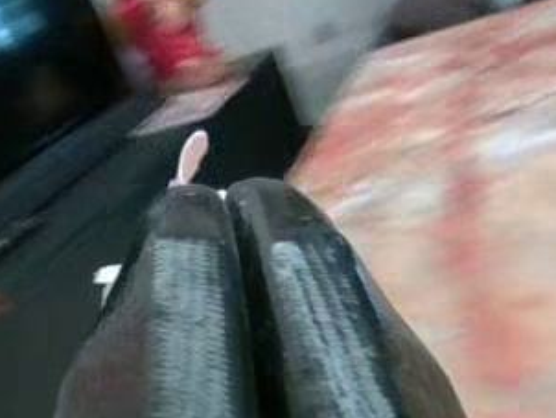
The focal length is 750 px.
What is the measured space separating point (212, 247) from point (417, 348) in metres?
0.021

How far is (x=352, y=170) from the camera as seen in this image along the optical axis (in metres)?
0.612

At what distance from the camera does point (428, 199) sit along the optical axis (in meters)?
0.518

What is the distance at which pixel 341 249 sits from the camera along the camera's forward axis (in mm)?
75

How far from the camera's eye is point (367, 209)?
53.5 centimetres

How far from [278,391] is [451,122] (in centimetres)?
59.7

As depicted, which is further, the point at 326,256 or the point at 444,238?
the point at 444,238

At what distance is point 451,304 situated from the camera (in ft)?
1.300

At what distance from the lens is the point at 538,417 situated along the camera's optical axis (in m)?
0.311

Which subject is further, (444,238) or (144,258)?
(444,238)

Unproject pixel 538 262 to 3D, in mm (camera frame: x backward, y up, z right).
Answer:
(-408, -27, 131)

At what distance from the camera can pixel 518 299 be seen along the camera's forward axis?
385 mm

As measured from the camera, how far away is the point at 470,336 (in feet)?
1.213

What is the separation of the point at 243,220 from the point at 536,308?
321 millimetres

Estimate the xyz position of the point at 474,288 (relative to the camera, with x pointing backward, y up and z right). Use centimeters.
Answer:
(-40.5, -4.0, 9.8)

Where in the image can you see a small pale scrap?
(190, 157)

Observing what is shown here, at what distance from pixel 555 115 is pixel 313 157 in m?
0.197
